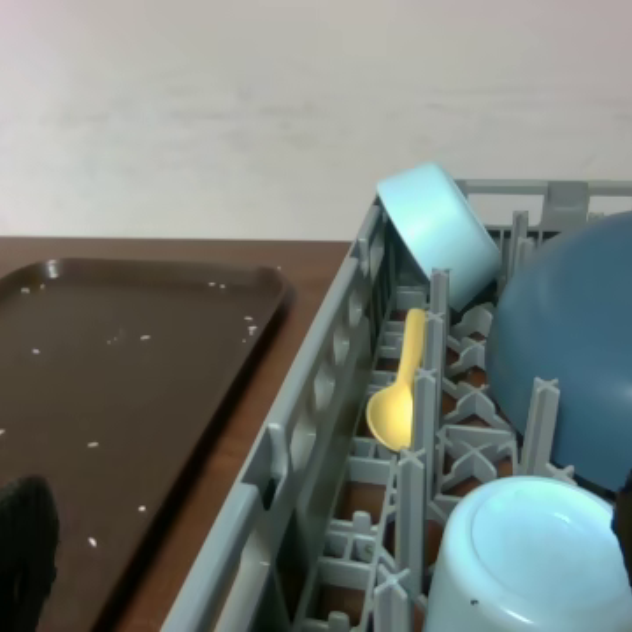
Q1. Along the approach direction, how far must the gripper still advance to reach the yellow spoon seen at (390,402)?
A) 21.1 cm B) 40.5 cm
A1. A

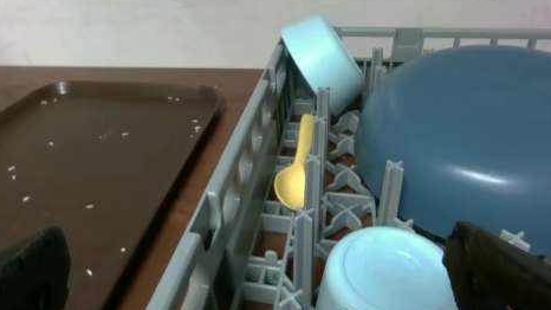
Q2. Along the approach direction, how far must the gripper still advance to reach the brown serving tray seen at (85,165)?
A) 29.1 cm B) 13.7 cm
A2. A

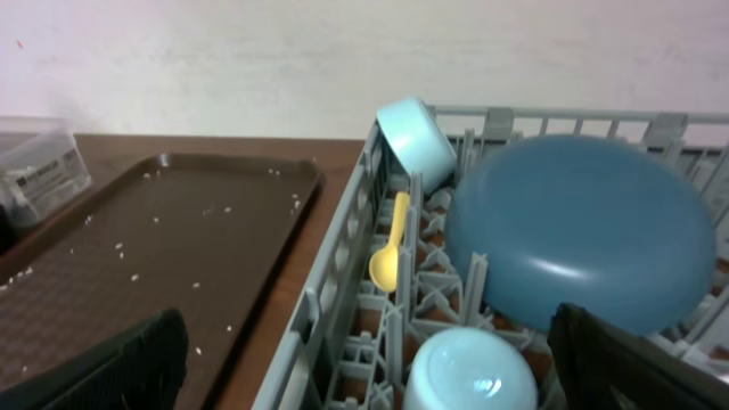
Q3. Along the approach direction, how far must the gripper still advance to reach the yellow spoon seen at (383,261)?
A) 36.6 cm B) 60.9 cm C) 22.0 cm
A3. C

